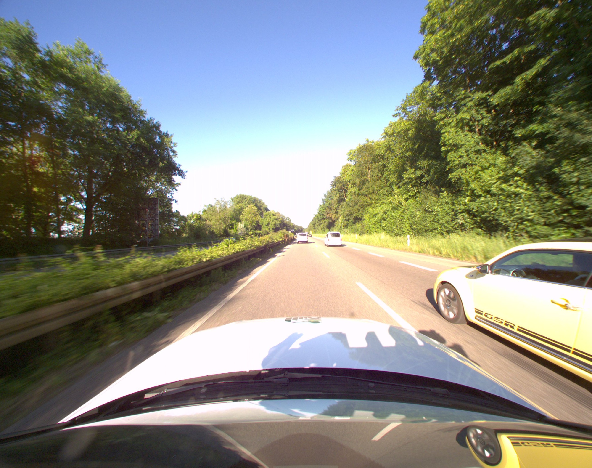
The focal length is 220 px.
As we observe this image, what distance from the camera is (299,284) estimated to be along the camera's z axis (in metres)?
6.73

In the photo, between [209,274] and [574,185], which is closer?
[209,274]

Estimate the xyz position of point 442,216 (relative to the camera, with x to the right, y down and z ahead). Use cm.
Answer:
(1176, -135, 1834)

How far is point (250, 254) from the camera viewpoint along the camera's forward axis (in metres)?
13.6

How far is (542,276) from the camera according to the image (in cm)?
230

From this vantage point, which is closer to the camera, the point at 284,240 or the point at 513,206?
the point at 513,206

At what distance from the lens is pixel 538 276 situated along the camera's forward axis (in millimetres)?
2272

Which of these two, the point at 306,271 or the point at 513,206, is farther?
the point at 513,206

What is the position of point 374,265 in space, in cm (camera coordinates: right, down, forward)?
(355, 153, 1053)

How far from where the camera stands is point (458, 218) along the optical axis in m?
16.6

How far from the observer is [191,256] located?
622 centimetres

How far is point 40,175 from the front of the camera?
17.3 meters

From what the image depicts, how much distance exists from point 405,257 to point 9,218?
88.6ft

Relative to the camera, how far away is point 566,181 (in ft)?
29.8

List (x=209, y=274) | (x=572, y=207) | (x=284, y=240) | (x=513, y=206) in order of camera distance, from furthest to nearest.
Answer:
1. (x=284, y=240)
2. (x=513, y=206)
3. (x=572, y=207)
4. (x=209, y=274)

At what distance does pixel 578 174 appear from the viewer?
28.4ft

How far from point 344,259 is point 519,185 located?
379 inches

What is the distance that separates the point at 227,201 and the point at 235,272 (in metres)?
57.4

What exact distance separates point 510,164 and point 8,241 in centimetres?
3162

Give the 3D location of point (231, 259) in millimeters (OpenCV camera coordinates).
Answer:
(-2790, 1078, 9051)

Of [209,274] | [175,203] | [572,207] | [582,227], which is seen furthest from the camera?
[175,203]

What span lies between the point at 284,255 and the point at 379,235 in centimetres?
1605

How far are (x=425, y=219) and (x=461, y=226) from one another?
489 cm
